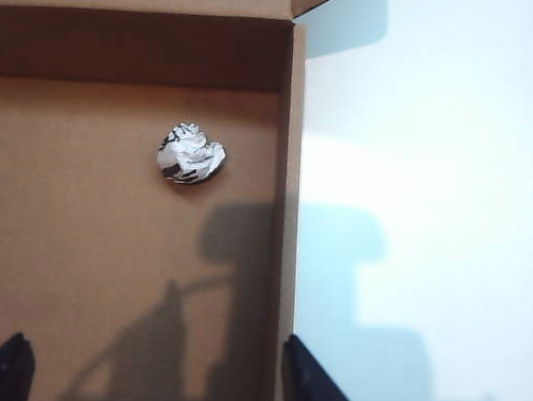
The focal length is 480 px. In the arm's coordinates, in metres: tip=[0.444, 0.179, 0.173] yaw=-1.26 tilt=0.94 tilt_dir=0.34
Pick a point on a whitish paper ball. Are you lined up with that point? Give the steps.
Whitish paper ball: at (186, 161)
Going straight down, the gripper lands at: (201, 359)
Gap right in the image ~ -0.008 m
Gap up in the image ~ 0.087 m
Image right, in the arm's axes = (cos(yaw), sin(yaw)) = (cos(-1.26), sin(-1.26)) = (0.306, -0.952)
Image up, in the arm's axes = (-sin(yaw), cos(yaw)) = (0.952, 0.306)
Move = gap right * image right + gap up * image up = -0.008 * (0.306, -0.952) + 0.087 * (0.952, 0.306) = (0.080, 0.034) m
Goal = tip + move = (0.444, 0.179) + (0.080, 0.034) = (0.524, 0.213) m
Length of the move = sqrt(0.080**2 + 0.034**2) = 0.087 m
Lined up (within 0.02 m)? 0.087 >= 0.02, so no
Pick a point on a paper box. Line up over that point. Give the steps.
Paper box: at (40, 45)
Going straight down, the gripper lands at: (201, 359)
Gap right in the image ~ -0.084 m
Gap up in the image ~ 0.147 m
Image right, in the arm's axes = (cos(yaw), sin(yaw)) = (cos(-1.26), sin(-1.26)) = (0.306, -0.952)
Image up, in the arm's axes = (-sin(yaw), cos(yaw)) = (0.952, 0.306)
Move = gap right * image right + gap up * image up = -0.084 * (0.306, -0.952) + 0.147 * (0.952, 0.306) = (0.114, 0.125) m
Goal = tip + move = (0.444, 0.179) + (0.114, 0.125) = (0.558, 0.304) m
Length of the move = sqrt(0.114**2 + 0.125**2) = 0.169 m
Already lined up (within 0.02 m)? 0.169 >= 0.02, so no
